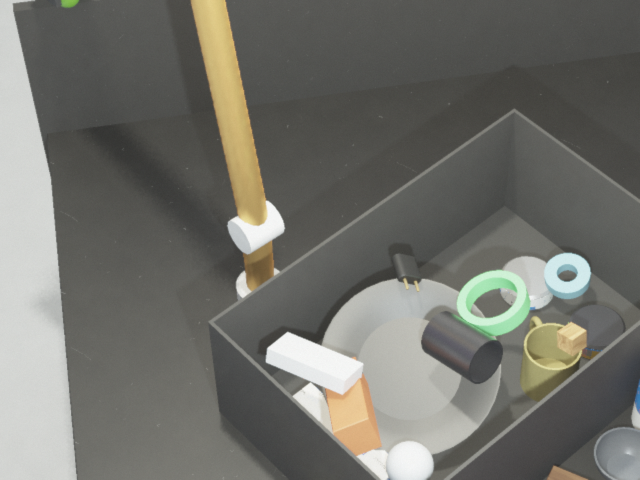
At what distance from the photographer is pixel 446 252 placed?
2540mm

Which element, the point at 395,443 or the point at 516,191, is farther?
the point at 516,191

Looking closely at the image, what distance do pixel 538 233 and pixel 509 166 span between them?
0.12 m

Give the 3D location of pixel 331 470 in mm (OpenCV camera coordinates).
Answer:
(15, 306, 2130)

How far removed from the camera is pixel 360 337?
2.32 m

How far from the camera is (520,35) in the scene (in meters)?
2.75

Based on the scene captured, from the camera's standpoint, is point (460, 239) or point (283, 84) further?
point (283, 84)

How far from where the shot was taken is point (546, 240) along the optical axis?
2.55m

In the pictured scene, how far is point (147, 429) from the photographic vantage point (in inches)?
92.21

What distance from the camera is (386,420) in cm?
228.9

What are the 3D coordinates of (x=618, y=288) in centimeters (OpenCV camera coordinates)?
(46.1, 7.5, 247.3)

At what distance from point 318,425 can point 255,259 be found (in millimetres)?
389

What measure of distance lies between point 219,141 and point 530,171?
0.55 m

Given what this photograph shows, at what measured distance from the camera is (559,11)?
2718 millimetres

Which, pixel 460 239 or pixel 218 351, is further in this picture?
pixel 460 239

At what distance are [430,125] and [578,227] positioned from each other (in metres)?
0.37

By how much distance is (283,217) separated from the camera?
259.8cm
